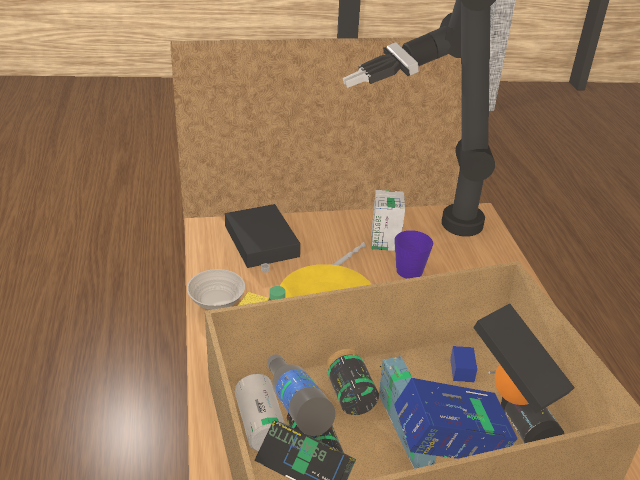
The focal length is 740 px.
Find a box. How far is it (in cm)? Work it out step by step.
Pixel: (523, 358)
Edges: (491, 313), (555, 401)
Span in the image = sqrt((555 - 491)**2 + (401 - 313)**2) = 109 px
Actual span ~ 17.0 cm
Depth = focal length * actual span / span in the image = 740 * 17.0 / 109 = 115.4 cm
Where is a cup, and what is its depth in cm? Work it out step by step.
Pixel: (412, 260)
Edges: (395, 255), (429, 253)
Span in the image = sqrt((429 - 395)**2 + (255 - 253)**2) = 34 px
Actual span ~ 7.3 cm
Depth = focal length * actual span / span in the image = 740 * 7.3 / 34 = 158.9 cm
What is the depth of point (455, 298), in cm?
140.6
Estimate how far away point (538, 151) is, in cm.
359.8
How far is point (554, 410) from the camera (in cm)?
132.9
